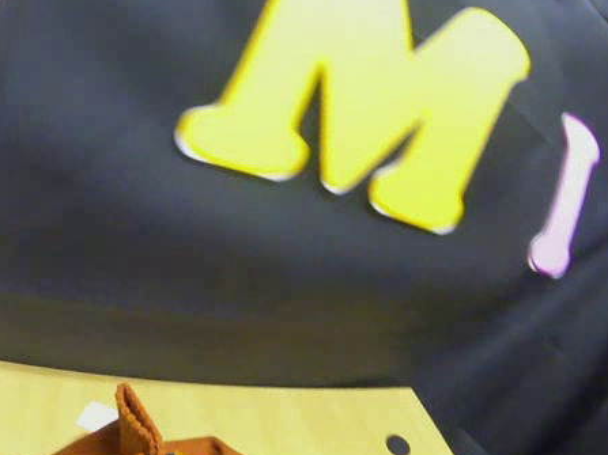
From this vantage point, how far off is the spot at [295, 6]? Report lengths in m. Reply in plain English.
I'd say 0.337 m.

How much distance separates the camera from the spot at [27, 238]? Report lengths in m. Reply in plain English.
It's about 0.334 m away.

is the spot at [154, 190] closer than 0.83 m to the camera
yes

If you stretched a string from the spot at [278, 175] straight to the spot at [301, 268], how long would it be? Report lengths in m. Reply in plain English.
Estimated: 0.131 m.

Report the depth value at the spot at [212, 137]. Report lengths in m. Reply in plain English.
Approximately 0.366 m.

Checking: how far is the spot at [22, 197] from my camera right now? Report lengths in m. Reply in plain English.
I'd say 0.313 m.

